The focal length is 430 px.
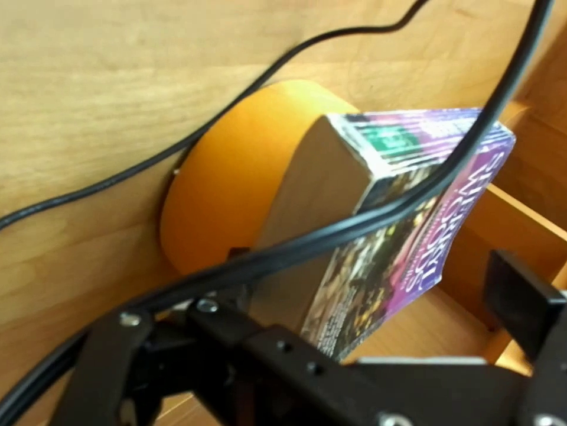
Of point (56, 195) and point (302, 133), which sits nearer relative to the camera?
point (56, 195)

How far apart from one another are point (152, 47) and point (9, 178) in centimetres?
5.9

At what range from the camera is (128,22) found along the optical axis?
0.126 m

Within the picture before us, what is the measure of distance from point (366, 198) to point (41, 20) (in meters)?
0.096

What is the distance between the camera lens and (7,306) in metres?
0.159

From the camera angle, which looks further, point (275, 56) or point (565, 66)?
point (565, 66)

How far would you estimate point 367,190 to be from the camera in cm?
11.8

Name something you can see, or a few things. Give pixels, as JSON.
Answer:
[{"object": "black cable", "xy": [346, 232]}]

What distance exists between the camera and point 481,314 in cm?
53.1

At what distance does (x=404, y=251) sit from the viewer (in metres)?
0.182

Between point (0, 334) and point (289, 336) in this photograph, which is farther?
point (0, 334)

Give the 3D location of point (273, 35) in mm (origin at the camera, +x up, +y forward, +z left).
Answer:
(69, 170, 4)

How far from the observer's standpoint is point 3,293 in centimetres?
15.4

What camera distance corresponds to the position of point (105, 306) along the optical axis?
0.655 ft

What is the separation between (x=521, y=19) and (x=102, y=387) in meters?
0.400

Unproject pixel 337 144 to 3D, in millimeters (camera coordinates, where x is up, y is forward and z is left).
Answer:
(19, 122, -15)

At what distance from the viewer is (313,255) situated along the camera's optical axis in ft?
0.400

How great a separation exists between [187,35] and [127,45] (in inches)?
0.84
